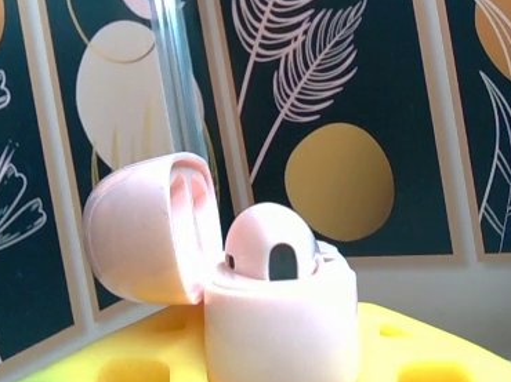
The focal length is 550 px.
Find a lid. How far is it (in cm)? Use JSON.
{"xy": [152, 229], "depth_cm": 7.3}
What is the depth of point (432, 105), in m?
0.75
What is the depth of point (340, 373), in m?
0.06
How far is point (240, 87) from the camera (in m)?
0.89
